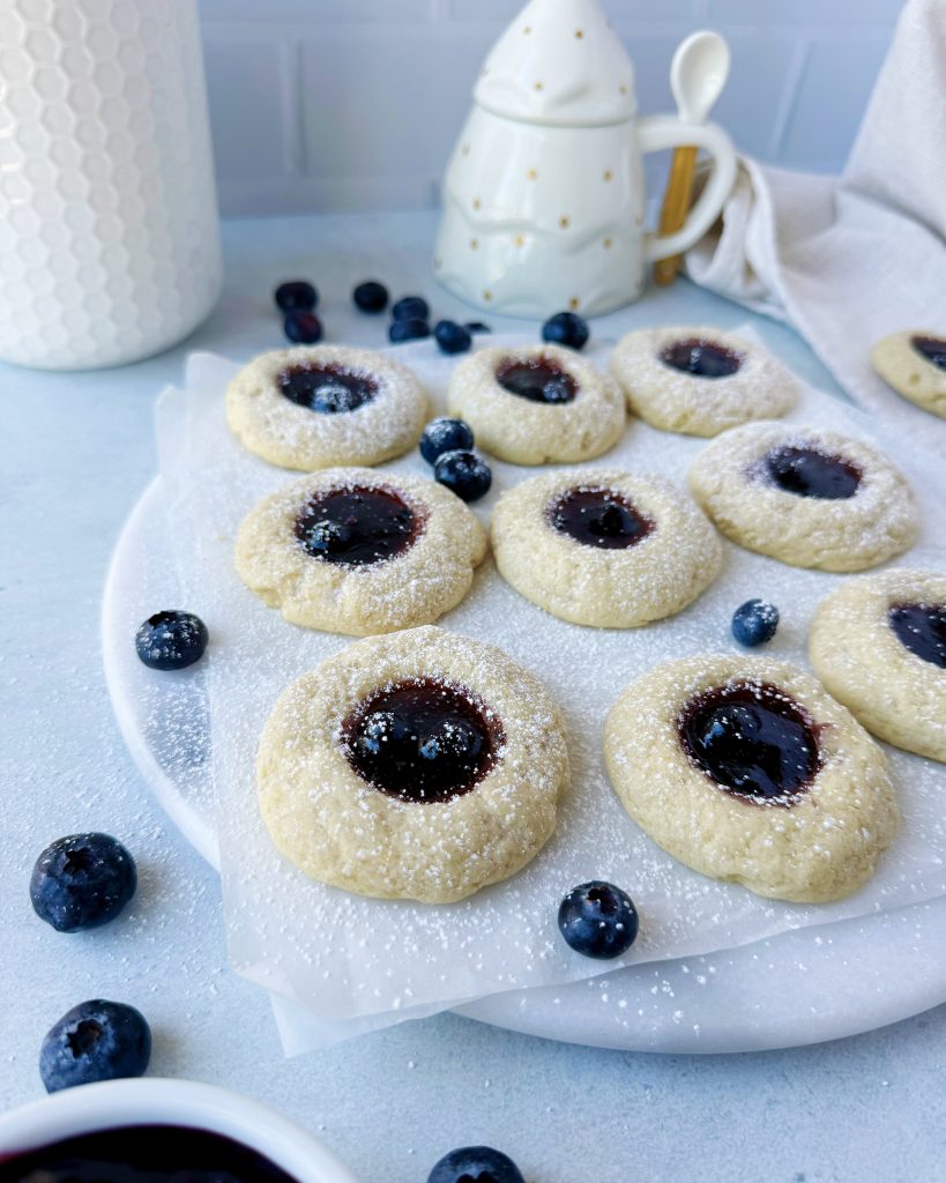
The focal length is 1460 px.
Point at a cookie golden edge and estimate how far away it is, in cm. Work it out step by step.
Location: (389, 825)
Opposite edges: (257, 787), (568, 766)
Apparent size = sqrt((568 - 257)^2 + (787 - 766)^2) = 312 px
Physical size: about 5.4 cm
Distance = focal length * physical size / apparent size = 1460 * 5.4 / 312 = 25.3 cm
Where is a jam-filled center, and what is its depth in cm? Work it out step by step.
Location: (422, 741)
Opposite edges: (343, 738), (501, 742)
Apparent size = sqrt((501 - 343)^2 + (742 - 738)^2) = 158 px
Physical size: about 2.8 cm
Distance = focal length * physical size / apparent size = 1460 * 2.8 / 158 = 25.9 cm
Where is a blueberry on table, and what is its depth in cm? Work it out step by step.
Location: (95, 1046)
Opposite edges: (39, 1066), (148, 1026)
Apparent size = sqrt((148 - 39)^2 + (1066 - 1026)^2) = 116 px
Physical size: about 1.8 cm
Distance = focal length * physical size / apparent size = 1460 * 1.8 / 116 = 22.7 cm
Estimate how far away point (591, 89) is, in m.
0.39
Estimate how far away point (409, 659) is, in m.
0.28
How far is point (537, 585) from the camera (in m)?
0.31
